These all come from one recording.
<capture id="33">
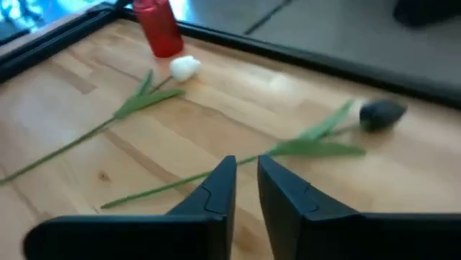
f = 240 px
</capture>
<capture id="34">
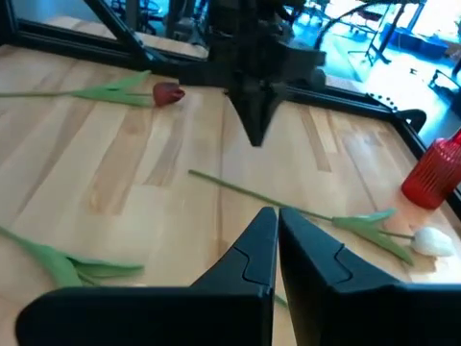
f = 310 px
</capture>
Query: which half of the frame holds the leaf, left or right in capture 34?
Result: right
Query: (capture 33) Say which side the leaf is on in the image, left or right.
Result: right
